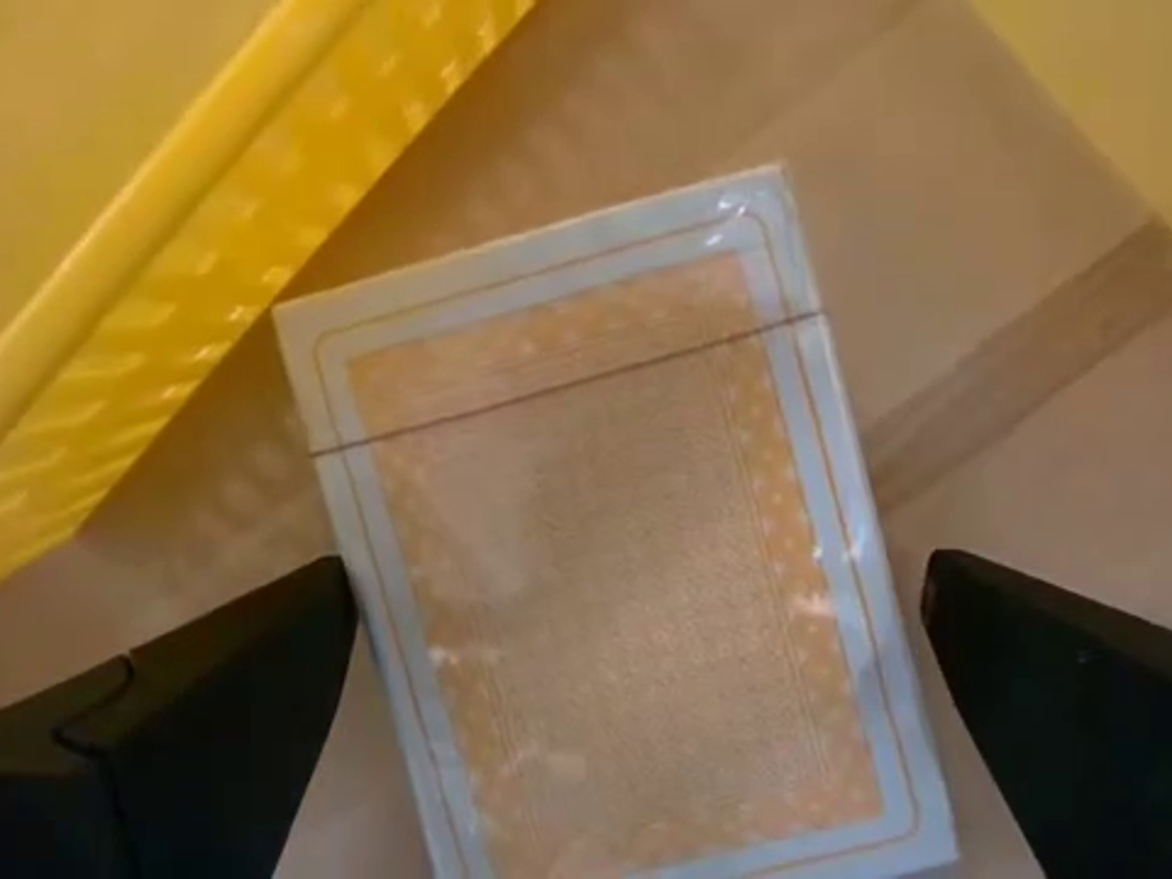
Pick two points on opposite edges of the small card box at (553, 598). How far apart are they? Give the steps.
Actual span ≈ 6.5 cm
Edges: (375, 649), (873, 509)
Apparent span = √((873 - 375)² + (649 - 509)²) = 517 px
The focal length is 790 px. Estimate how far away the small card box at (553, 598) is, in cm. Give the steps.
Depth = focal length × actual span / apparent span = 790 × 6.5 / 517 = 9.9 cm
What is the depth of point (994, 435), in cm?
11.5
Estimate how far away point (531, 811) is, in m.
0.10
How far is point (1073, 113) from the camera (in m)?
0.11
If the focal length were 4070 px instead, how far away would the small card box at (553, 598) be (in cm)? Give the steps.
Depth = focal length × actual span / apparent span = 4070 × 6.5 / 517 = 51.2 cm
